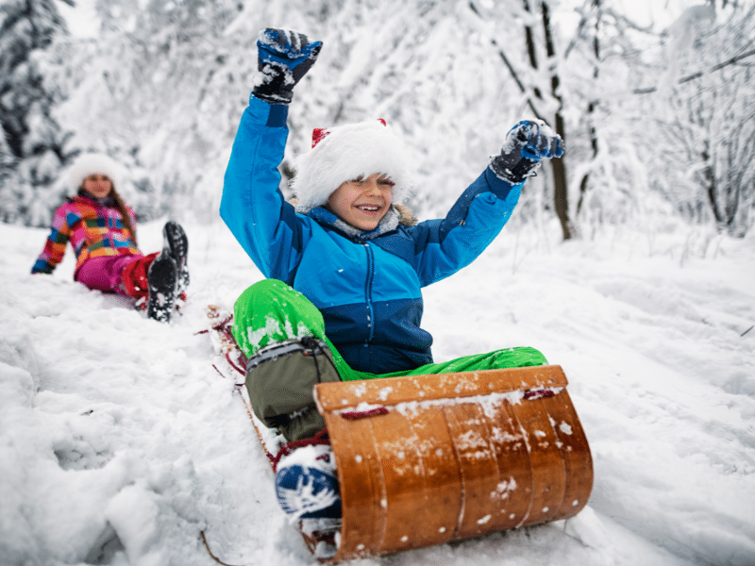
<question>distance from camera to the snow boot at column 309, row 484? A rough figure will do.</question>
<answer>0.70 metres.</answer>
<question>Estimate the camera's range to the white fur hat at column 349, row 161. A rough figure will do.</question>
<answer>1.22 metres.</answer>
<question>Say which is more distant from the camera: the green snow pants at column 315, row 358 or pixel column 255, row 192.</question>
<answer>Pixel column 255, row 192.</answer>
